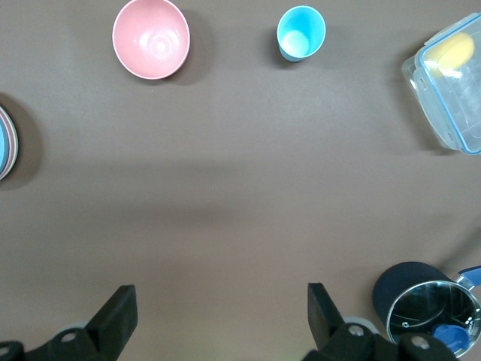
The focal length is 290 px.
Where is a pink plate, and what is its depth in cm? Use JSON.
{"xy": [151, 35], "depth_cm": 53.5}
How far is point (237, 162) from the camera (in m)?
0.578
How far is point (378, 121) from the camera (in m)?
0.550
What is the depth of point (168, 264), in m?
0.627
